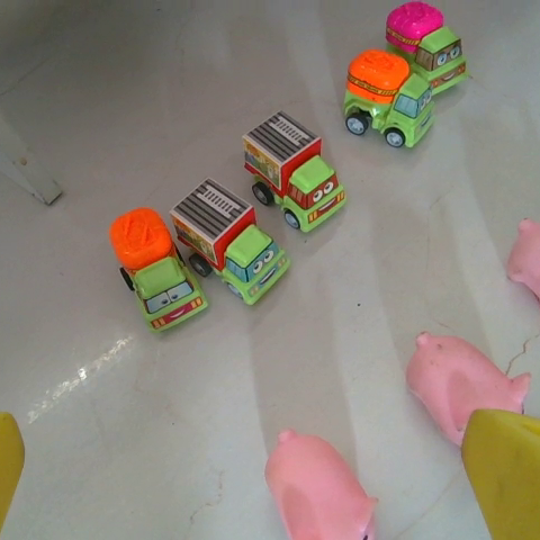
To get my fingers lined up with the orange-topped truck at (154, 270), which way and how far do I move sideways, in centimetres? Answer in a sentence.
The sideways correction needed to align the end effector with the orange-topped truck at (154, 270) is 3.6 cm left.

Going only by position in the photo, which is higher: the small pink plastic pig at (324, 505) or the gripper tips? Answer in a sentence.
In the photo, the gripper tips appear higher than the small pink plastic pig at (324, 505).

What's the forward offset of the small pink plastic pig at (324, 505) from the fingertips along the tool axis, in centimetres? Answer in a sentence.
Only counting the approach direction, the small pink plastic pig at (324, 505) is forward of the fingertip plane by 2.7 cm.

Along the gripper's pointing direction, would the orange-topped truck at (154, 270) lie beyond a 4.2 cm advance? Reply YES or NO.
YES

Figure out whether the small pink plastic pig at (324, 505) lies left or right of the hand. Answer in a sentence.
In the photo, the small pink plastic pig at (324, 505) is found to the right of the gripper.

